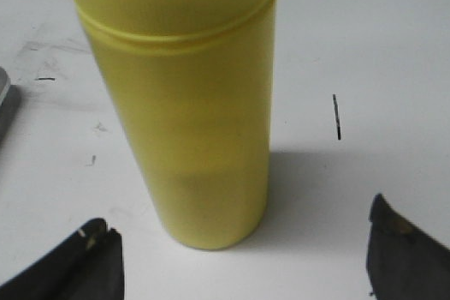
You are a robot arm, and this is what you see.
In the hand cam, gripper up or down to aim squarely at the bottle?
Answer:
up
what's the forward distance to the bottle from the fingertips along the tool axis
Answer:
1.5 cm
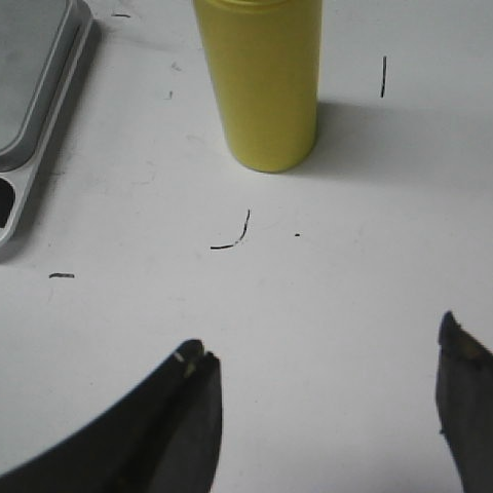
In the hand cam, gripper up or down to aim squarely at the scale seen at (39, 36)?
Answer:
up
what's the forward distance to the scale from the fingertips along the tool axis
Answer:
26.5 cm
